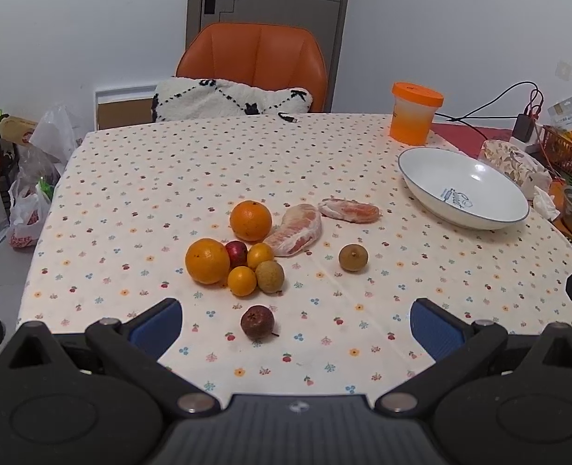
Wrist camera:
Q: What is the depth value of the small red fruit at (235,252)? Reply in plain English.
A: The distance from the camera to the small red fruit at (235,252) is 30.6 cm.
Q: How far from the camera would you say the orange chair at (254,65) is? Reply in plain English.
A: The depth of the orange chair at (254,65) is 102.6 cm.
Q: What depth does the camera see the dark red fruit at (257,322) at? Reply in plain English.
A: Seen from the camera, the dark red fruit at (257,322) lies at a depth of 24.8 cm.
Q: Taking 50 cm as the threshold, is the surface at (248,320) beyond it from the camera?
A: no
